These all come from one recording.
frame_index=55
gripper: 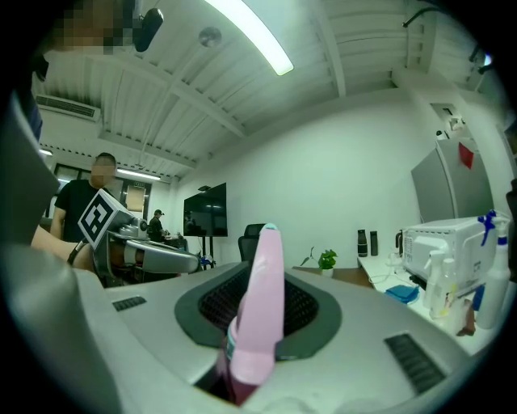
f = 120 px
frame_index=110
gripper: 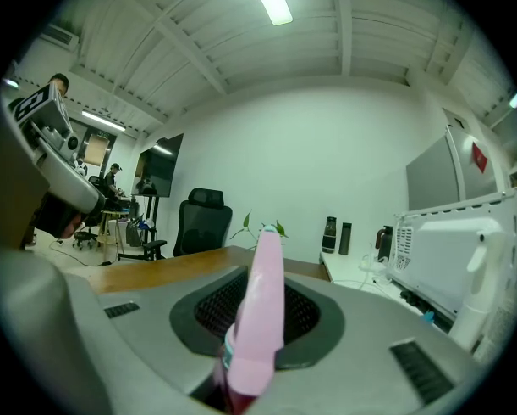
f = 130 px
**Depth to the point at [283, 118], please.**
111 centimeters

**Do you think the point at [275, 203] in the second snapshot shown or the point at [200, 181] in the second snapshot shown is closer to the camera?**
the point at [275, 203] in the second snapshot shown

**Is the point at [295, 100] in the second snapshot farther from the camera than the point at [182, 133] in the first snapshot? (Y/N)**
N

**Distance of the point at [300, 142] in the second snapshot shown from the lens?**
102 centimeters

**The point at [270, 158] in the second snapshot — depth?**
111 centimeters

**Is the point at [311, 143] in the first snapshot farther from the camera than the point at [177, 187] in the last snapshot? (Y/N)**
N

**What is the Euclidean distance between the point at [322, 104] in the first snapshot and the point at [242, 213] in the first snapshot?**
192 centimeters

